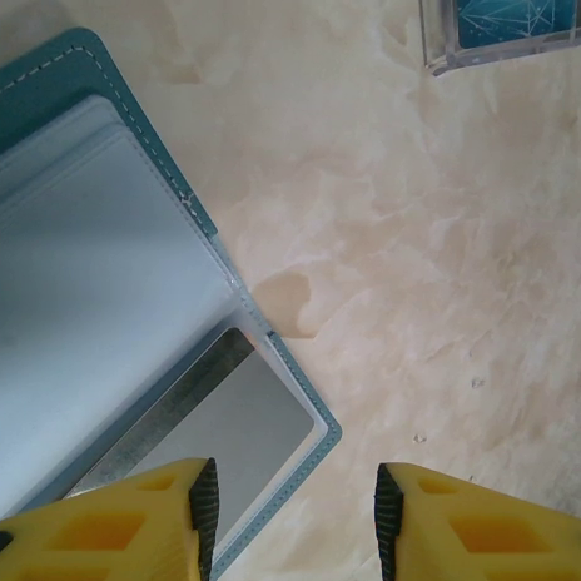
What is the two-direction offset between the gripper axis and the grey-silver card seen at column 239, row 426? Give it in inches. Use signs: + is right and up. -0.7, -1.2
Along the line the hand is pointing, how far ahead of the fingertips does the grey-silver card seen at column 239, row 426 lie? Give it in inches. 2.1
